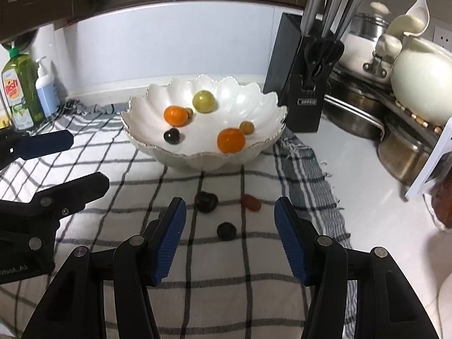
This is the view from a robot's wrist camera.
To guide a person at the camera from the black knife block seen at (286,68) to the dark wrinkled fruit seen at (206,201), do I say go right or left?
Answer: left
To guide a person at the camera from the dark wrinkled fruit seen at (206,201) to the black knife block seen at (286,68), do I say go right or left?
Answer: right
